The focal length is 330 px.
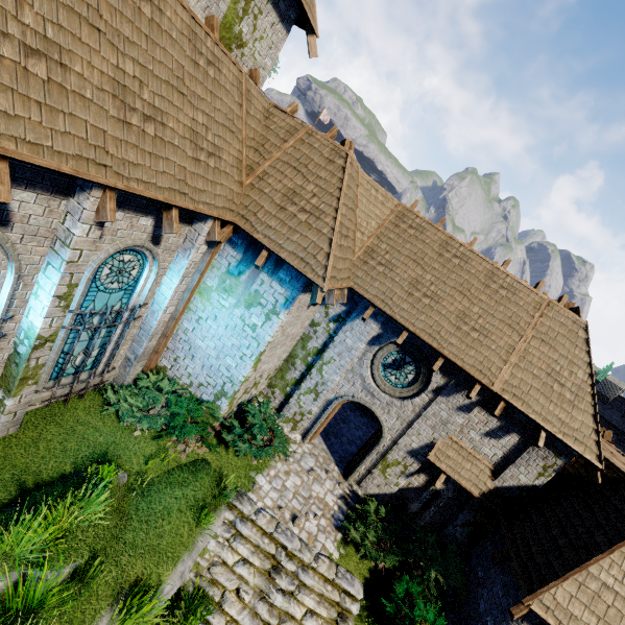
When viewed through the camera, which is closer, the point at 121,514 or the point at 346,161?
the point at 121,514

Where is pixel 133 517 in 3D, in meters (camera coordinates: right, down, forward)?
(-3.88, 4.44, 7.15)

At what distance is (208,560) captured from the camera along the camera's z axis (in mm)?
8286

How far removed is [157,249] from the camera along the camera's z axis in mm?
7800

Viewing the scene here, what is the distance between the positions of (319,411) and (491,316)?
6687mm

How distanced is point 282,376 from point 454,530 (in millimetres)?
7809

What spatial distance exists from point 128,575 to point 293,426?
6.85 m

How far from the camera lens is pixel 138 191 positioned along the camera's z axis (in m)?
5.81

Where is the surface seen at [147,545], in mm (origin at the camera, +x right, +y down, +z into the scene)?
(-3412, 4829, 6825)

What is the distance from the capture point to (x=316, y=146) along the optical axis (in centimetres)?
970

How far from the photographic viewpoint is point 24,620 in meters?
5.01

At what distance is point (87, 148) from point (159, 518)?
7405 mm

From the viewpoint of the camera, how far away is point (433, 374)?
10.7 metres

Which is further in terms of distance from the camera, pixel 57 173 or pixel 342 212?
pixel 342 212

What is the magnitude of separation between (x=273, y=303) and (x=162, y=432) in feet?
15.6

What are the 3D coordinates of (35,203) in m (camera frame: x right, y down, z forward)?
(-4.22, -1.65, 5.17)

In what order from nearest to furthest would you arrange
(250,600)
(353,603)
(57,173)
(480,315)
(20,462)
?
(57,173)
(20,462)
(250,600)
(353,603)
(480,315)

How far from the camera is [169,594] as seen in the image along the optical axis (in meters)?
6.73

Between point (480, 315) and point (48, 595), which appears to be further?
point (480, 315)

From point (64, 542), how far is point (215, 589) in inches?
158

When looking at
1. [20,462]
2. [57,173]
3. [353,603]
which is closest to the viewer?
[57,173]

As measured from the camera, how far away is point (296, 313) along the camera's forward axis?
9.80 m

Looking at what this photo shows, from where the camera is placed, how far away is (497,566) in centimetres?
957
